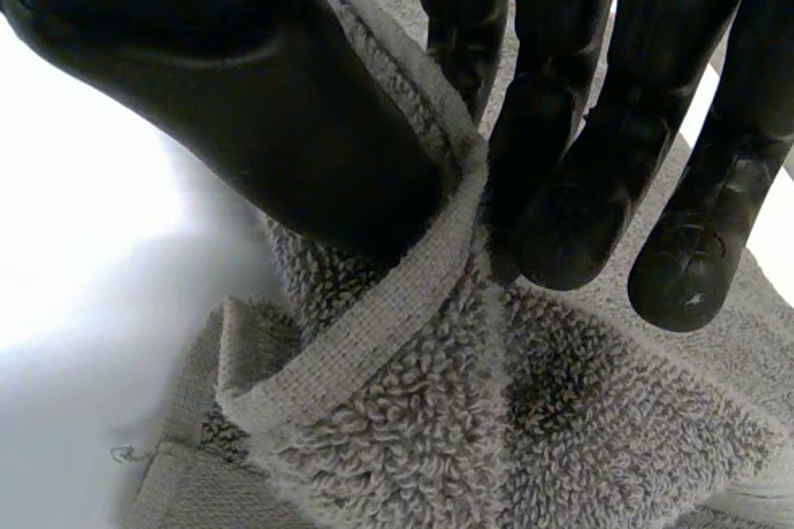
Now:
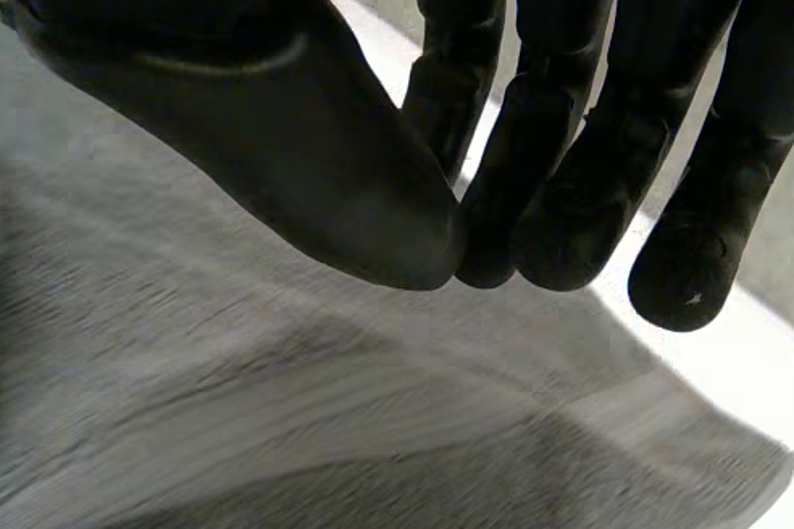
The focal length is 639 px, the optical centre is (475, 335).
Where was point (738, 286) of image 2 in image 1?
out of view
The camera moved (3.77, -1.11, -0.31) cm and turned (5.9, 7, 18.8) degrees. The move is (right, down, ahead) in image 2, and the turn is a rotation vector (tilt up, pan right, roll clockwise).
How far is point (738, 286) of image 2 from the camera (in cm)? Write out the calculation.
Same point in image 1: out of view, so can't triangulate
Estimated depth ≈ 63.8 cm
